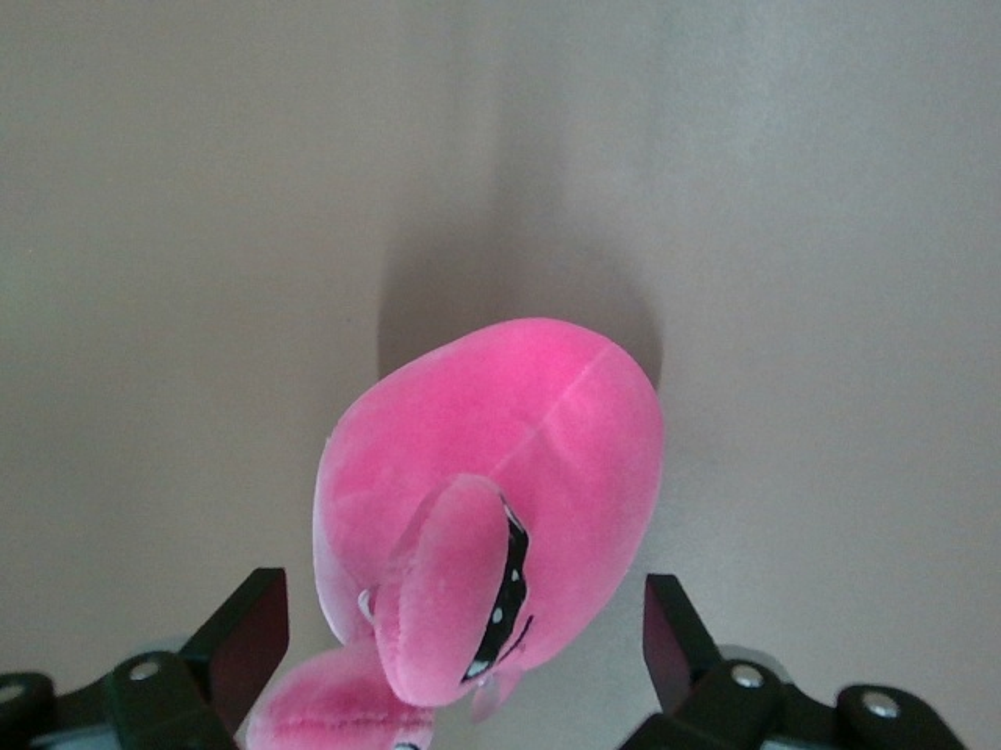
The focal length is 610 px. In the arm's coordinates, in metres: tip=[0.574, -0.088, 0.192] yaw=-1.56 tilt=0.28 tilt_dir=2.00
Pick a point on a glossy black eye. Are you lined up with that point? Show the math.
Glossy black eye: pixel (512, 592)
Spot straight below the gripper: (466, 610)
Error right in the picture ≈ 0.009 m
Error up in the picture ≈ -0.003 m
Picture right, in the arm's axes = (cos(yaw), sin(yaw)) = (cos(-1.56), sin(-1.56)) = (0.011, -1.000)
Picture up, in the arm's axes = (-sin(yaw), cos(yaw)) = (1.000, 0.011)
Move = error right * picture right + error up * picture up = 0.009 * (0.011, -1.000) + (-0.003) * (1.000, 0.011) = (-0.003, -0.009) m
Target = tip + move = (0.574, -0.088) + (-0.003, -0.009) = (0.571, -0.097) m
Distance to move = sqrt((-0.003)^2 + (-0.009)^2) = 0.009 m
Lined up (within 0.02 m)? 0.009 < 0.02, so yes
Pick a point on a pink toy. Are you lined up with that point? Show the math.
Pink toy: pixel (488, 483)
Spot straight below the gripper: (466, 610)
Error right in the picture ≈ 0.002 m
Error up in the picture ≈ 0.031 m
Picture right, in the arm's axes = (cos(yaw), sin(yaw)) = (cos(-1.56), sin(-1.56)) = (0.011, -1.000)
Picture up, in the arm's axes = (-sin(yaw), cos(yaw)) = (1.000, 0.011)
Move = error right * picture right + error up * picture up = 0.002 * (0.011, -1.000) + 0.031 * (1.000, 0.011) = (0.031, -0.002) m
Target = tip + move = (0.574, -0.088) + (0.031, -0.002) = (0.605, -0.090) m
Distance to move = sqrt(0.031^2 + (-0.002)^2) = 0.031 m
Lined up (within 0.02 m)? 0.031 >= 0.02, so no
